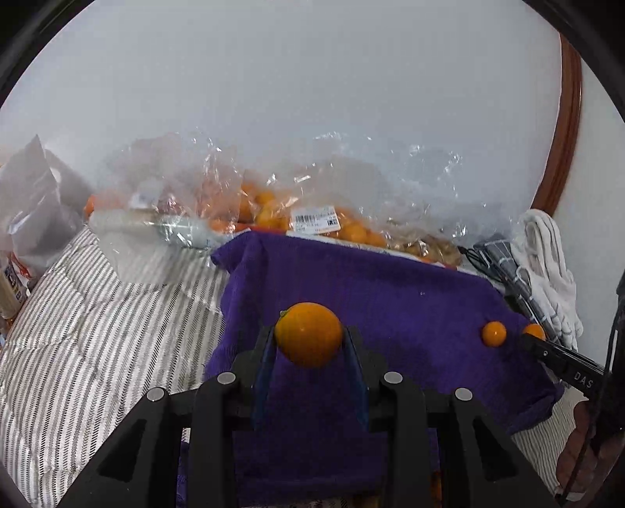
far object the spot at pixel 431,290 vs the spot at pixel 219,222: The spot at pixel 431,290
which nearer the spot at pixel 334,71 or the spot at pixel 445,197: The spot at pixel 334,71
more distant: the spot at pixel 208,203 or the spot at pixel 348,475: The spot at pixel 208,203
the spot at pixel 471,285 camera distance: 0.276 meters
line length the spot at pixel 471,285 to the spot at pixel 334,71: 0.360 meters
